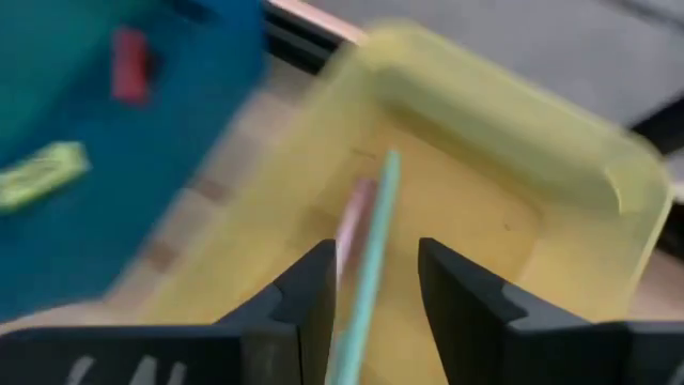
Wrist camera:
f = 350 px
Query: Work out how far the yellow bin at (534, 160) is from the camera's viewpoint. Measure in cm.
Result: Approximately 16.7 cm.
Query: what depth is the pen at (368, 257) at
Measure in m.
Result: Approximately 0.171 m.
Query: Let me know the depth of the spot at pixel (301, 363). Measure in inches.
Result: Approximately 2.4 in.
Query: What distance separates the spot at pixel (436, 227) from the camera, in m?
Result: Approximately 0.185 m.
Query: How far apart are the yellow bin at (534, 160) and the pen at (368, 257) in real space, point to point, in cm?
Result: Approximately 9.4 cm.
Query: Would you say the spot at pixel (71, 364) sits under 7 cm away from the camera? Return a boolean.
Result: True
